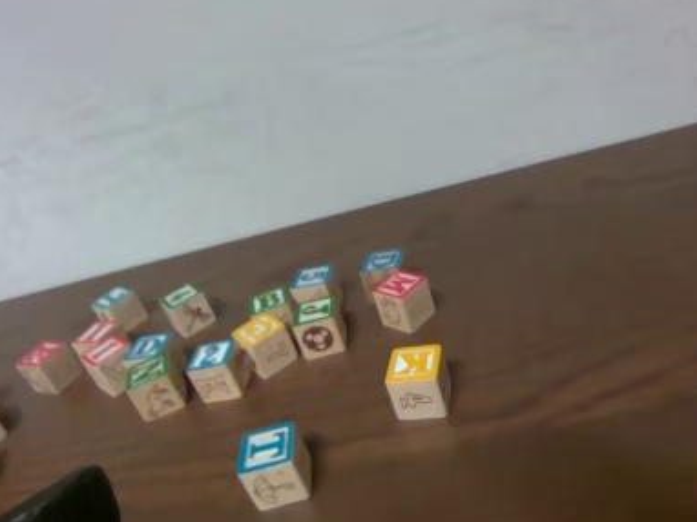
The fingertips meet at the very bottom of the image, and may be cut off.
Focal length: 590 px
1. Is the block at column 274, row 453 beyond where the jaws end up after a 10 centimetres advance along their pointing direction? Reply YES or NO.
YES
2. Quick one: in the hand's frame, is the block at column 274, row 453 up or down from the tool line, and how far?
13.6 centimetres down
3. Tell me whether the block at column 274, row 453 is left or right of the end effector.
left
